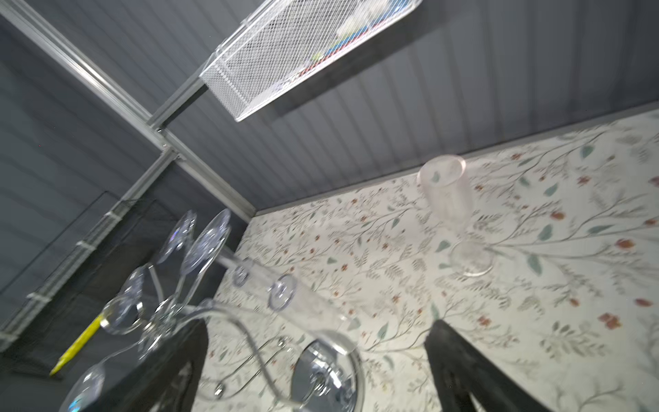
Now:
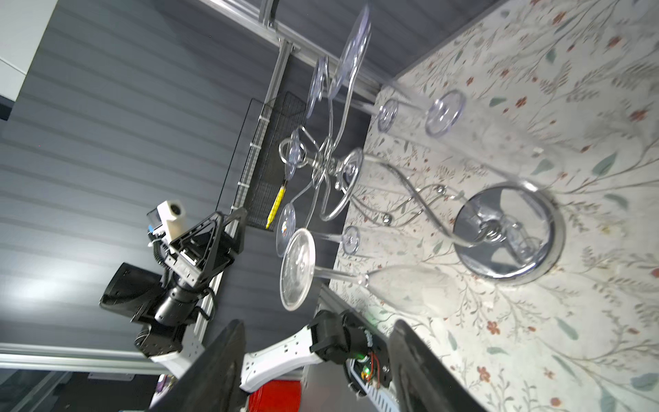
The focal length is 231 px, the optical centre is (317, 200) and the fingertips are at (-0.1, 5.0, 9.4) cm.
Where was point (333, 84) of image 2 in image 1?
[188, 262]
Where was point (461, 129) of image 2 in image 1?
[296, 302]
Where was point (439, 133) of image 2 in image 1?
[277, 309]
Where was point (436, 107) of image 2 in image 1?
[276, 286]
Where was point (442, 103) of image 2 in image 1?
[280, 283]
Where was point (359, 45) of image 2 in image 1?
[217, 238]
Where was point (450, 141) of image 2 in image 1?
[287, 313]
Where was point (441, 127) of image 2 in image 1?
[279, 304]
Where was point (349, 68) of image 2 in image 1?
[204, 255]
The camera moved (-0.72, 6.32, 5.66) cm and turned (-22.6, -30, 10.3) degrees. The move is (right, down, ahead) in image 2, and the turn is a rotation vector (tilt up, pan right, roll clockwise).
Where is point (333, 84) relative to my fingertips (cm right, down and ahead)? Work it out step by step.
In image 1: (188, 262)
Lens distortion: small, but non-square pixels can throw off triangulation
Depth by eye ≈ 22.0 cm
Right of the camera ≈ 1.5 cm
Down from the camera ≈ -10.4 cm
Offset = (right, down, depth) − fingertips = (1.5, -10.4, 22.0) − (-0.1, 5.0, 9.4) = (1.6, -15.4, 12.6) cm
Would closing now pinch that exact spot? no
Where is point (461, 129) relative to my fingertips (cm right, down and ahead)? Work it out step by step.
In image 1: (296, 302)
Lens distortion: small, but non-square pixels can throw off triangulation
Depth by eye ≈ 21.3 cm
Right of the camera ≈ 13.3 cm
Down from the camera ≈ -6.2 cm
Offset = (right, down, depth) − fingertips = (13.3, -6.2, 21.3) − (-0.1, 5.0, 9.4) = (13.4, -11.2, 11.9) cm
Would closing now pinch that exact spot? no
